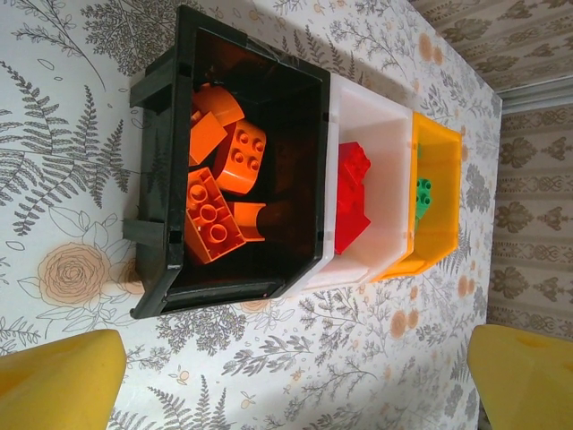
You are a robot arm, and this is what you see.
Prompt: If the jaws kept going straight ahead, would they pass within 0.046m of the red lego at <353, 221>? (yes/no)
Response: No.

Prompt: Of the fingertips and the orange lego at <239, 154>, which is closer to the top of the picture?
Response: The orange lego at <239, 154>.

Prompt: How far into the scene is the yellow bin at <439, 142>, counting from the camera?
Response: Approx. 0.426m.

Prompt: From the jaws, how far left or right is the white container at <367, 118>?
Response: Right 0.073m.

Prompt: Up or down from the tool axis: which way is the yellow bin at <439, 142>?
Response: Down.

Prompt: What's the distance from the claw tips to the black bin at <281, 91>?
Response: Approx. 0.226m.

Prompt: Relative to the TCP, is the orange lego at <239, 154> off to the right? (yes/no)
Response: No.

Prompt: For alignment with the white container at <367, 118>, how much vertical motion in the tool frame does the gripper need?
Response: Up 0.008m.

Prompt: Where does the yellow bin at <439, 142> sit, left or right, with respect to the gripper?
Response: Right.

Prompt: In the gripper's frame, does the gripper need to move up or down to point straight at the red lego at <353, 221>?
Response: Down.

